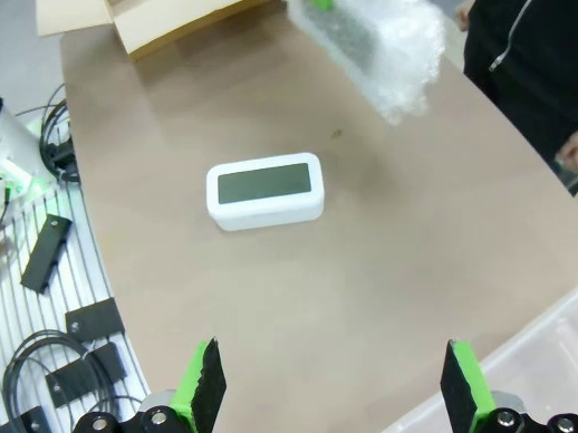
Prompt: Depth reading at the surface at 29,244? (in metres)
Response: roughly 0.639m

Prompt: Looking at this photo, what's the depth of the surface at 61,415? (in metres)
Response: roughly 0.490m

Prompt: Find the distance between the surface at 278,401 and the camera. (in metres)
Response: roughly 0.361m

Prompt: Please report the distance between the lens and the surface at 114,111. (in metres)
Response: roughly 0.577m

Prompt: quick q: the surface at 346,200 farther from cam than the surface at 54,240?
Response: no

Prompt: please estimate depth for the surface at 384,302
(in metres)
Response: roughly 0.387m

